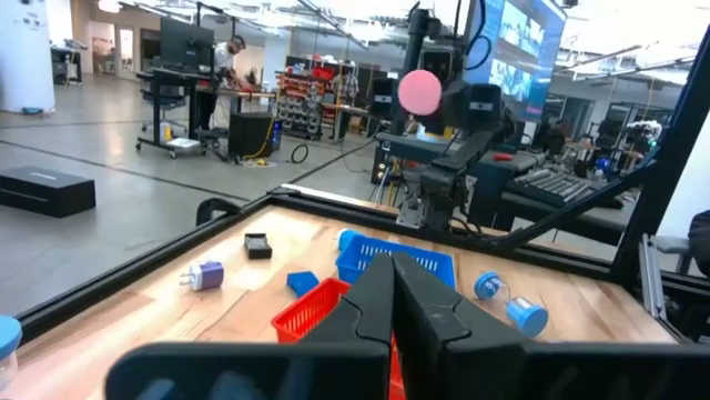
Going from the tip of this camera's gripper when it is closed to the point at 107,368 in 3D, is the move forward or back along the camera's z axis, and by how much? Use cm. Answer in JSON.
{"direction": "forward", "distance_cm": 20.6}

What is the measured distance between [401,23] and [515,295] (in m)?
4.793

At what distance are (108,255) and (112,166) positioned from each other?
6.273ft

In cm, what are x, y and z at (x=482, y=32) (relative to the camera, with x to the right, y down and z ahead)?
(33.1, -45.6, 95.6)

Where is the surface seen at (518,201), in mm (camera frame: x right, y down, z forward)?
(434, -4, 970)

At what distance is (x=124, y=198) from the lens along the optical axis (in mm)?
2824

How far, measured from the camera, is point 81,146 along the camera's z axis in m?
3.917

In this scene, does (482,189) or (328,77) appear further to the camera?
(328,77)

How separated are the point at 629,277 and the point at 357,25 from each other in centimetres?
482.7

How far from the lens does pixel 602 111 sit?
13.833ft

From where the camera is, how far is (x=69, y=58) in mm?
5148

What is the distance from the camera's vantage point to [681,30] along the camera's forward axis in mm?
3768

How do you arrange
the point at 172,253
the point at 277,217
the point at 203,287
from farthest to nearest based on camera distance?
the point at 277,217, the point at 172,253, the point at 203,287

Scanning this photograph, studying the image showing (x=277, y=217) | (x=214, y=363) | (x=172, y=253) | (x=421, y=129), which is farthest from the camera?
(x=421, y=129)

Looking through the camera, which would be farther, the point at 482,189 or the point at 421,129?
the point at 421,129

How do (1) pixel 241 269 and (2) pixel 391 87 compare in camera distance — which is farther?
(2) pixel 391 87

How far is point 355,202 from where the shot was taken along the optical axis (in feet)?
2.842

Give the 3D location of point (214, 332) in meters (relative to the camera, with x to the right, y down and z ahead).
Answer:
(-0.154, 0.138, 0.382)

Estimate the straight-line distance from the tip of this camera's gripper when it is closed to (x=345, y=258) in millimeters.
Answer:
375

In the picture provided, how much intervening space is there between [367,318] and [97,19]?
264.46 inches

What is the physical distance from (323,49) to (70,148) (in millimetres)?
3239

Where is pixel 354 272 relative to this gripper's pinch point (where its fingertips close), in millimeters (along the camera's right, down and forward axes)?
(-15, 67, 335)

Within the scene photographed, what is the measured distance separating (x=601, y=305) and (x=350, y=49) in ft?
16.095

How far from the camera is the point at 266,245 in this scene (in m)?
0.569

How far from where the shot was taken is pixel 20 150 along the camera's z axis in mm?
3418

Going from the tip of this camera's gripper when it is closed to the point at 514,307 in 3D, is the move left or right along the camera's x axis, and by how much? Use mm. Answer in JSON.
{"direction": "right", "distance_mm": 198}

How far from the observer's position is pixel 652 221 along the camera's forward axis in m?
0.637
